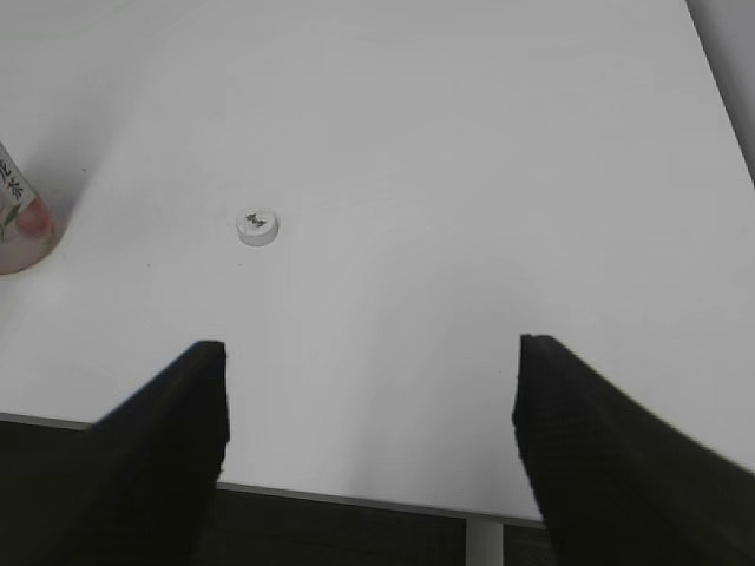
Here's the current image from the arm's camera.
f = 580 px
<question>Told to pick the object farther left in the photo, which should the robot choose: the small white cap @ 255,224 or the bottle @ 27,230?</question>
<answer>the bottle</answer>
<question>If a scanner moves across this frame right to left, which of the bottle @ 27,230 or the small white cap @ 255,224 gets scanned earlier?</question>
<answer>the small white cap</answer>
